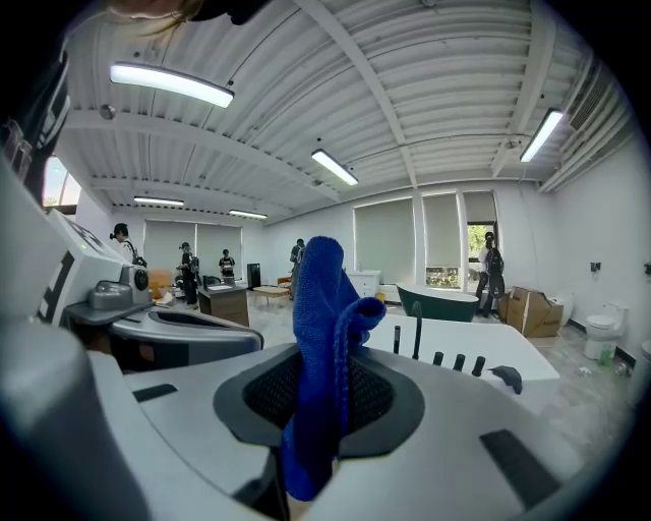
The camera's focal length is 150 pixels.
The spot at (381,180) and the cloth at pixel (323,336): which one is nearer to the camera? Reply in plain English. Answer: The nearer one is the cloth at pixel (323,336).
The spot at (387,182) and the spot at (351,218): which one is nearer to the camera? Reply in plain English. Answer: The nearer one is the spot at (387,182).
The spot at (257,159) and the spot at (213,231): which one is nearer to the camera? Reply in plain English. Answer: The nearer one is the spot at (257,159).
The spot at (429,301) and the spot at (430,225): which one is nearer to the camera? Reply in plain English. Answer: The nearer one is the spot at (429,301).
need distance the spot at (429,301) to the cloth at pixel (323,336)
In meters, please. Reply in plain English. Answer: Close to 2.28 meters.
